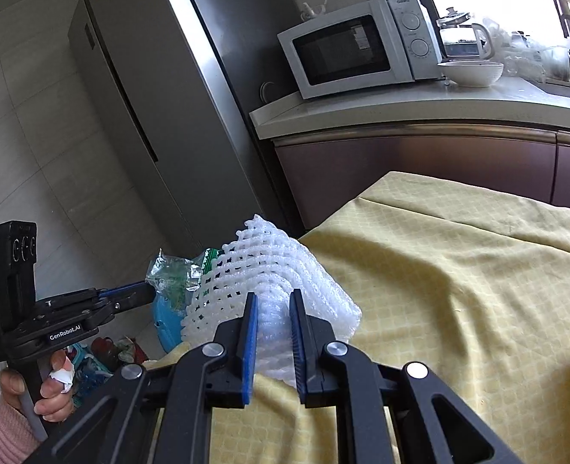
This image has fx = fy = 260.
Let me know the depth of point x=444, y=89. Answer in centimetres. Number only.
46.1
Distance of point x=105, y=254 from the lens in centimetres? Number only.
121.5
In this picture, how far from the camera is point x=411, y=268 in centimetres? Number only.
22.2
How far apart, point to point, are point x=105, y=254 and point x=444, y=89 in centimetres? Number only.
162.3
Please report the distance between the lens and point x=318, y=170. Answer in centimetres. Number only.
68.9
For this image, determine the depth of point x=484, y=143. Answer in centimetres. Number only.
38.8
